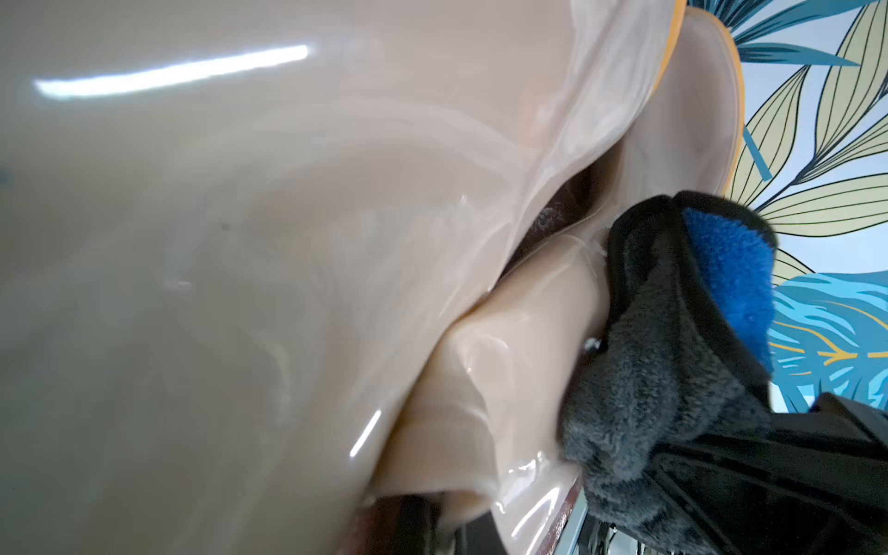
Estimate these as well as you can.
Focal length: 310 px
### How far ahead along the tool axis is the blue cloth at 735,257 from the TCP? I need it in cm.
4.6 centimeters

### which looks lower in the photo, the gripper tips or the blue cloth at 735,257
The gripper tips

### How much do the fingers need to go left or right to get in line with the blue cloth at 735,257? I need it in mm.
Right: 112 millimeters

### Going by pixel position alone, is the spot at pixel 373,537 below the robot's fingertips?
Yes

